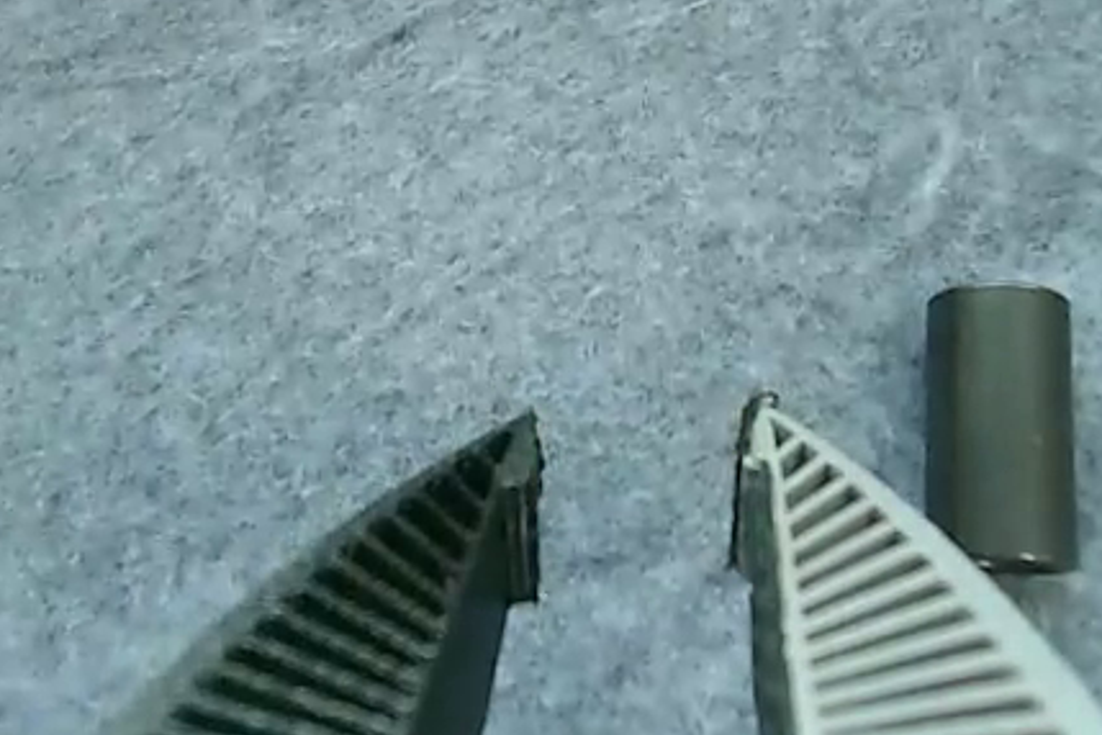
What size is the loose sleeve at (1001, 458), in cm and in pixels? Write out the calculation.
Physical span: about 3.4 cm
Edge pixels: (1001, 286), (1001, 571)
Apparent span = 571 - 286 = 285 px
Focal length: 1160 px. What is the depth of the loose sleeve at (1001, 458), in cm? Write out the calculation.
Depth = focal length * physical span / apparent span = 1160 * 3.4 / 285 = 13.8 cm
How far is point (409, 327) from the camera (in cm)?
17.9
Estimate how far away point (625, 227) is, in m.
0.18
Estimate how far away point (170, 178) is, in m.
0.20
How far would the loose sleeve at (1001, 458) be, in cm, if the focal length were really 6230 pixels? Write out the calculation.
Depth = focal length * physical span / apparent span = 6230 * 3.4 / 285 = 74.3 cm
